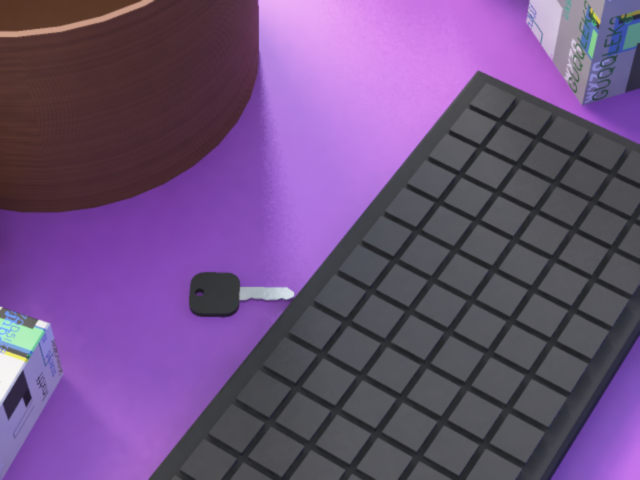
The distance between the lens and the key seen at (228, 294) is 24.5 inches.
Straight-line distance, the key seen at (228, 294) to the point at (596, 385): 6.3 inches.
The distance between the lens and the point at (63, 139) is 24.1 inches.
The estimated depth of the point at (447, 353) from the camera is 23.1 inches.
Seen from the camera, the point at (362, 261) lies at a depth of 24.2 inches.
